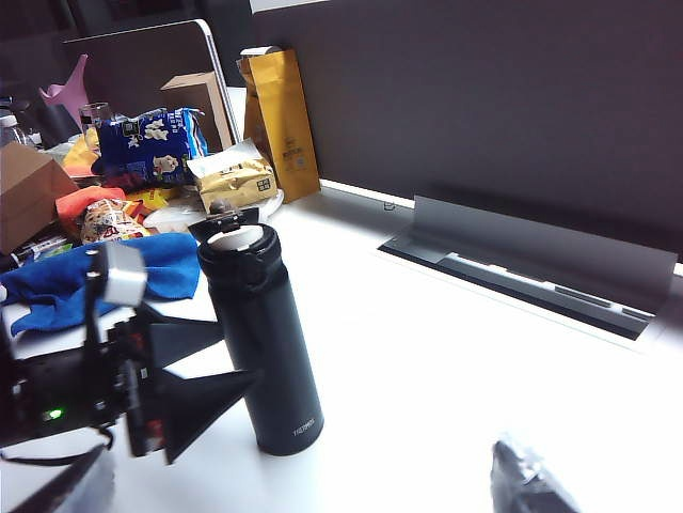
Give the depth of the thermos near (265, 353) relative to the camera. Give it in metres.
0.384 metres

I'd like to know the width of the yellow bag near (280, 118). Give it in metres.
0.130 metres

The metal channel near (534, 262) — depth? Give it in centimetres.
64.5 centimetres

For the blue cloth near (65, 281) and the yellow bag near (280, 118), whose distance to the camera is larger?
the yellow bag

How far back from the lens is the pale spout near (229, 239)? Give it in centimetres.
35.6 centimetres

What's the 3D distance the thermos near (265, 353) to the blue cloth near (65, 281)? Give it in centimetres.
48.8 centimetres

